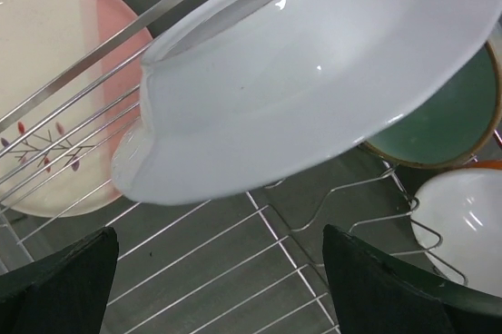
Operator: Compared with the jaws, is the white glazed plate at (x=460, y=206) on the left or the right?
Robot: Right
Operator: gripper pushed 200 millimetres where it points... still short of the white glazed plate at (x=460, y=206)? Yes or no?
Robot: No
